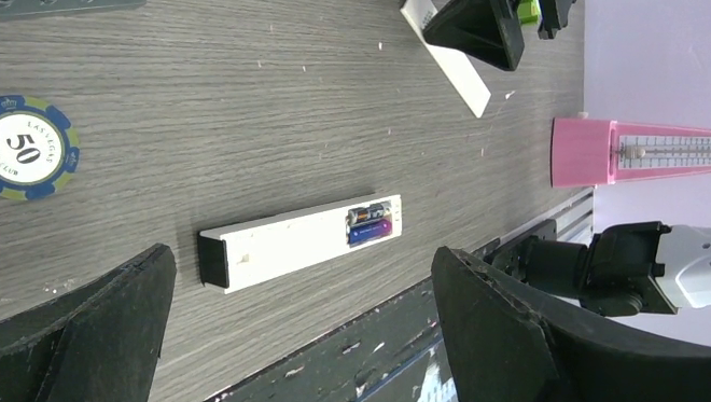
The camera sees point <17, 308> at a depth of 17.1 cm.
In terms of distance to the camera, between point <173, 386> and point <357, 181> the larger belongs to point <357, 181>.
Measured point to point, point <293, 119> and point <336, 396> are 19.2 cm apart.
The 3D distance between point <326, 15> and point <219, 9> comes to 8.2 cm.
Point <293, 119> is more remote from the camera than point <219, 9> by 4.5 cm.
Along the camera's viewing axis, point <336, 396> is 32.4 cm out.
